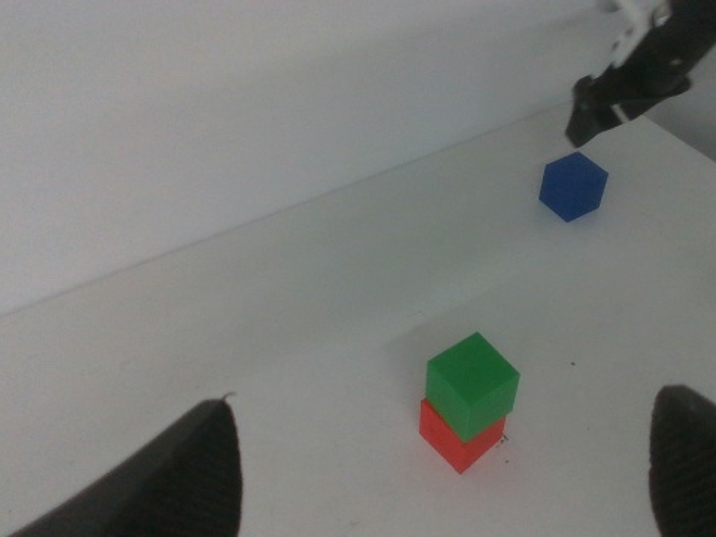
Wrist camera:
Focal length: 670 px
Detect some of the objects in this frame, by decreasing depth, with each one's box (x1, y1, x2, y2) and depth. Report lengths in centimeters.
- blue cube: [538, 152, 609, 222], 73.7 cm
- red cube: [419, 400, 506, 474], 54.1 cm
- green cube: [425, 333, 519, 442], 48.6 cm

